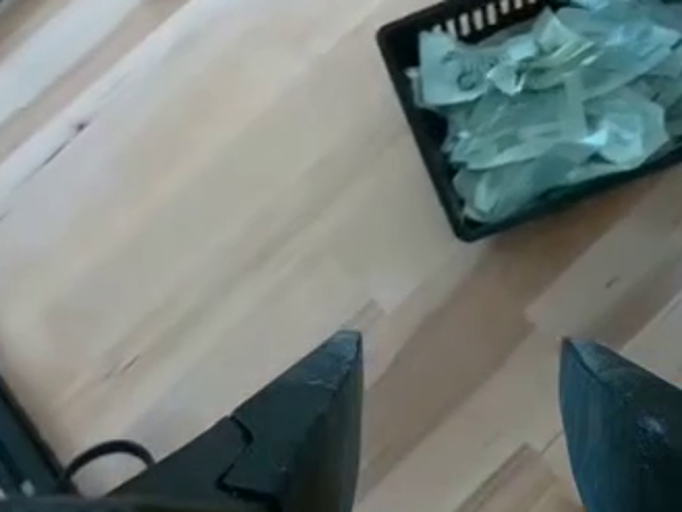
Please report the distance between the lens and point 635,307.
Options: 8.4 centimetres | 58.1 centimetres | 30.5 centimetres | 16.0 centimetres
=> 30.5 centimetres
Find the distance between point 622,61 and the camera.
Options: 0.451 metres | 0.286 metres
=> 0.286 metres
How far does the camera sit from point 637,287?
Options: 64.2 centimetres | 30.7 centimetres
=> 30.7 centimetres
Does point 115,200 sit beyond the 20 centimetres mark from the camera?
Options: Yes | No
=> Yes
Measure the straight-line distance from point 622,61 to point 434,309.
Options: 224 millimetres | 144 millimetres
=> 144 millimetres
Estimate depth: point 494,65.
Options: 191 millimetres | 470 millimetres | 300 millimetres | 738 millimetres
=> 300 millimetres
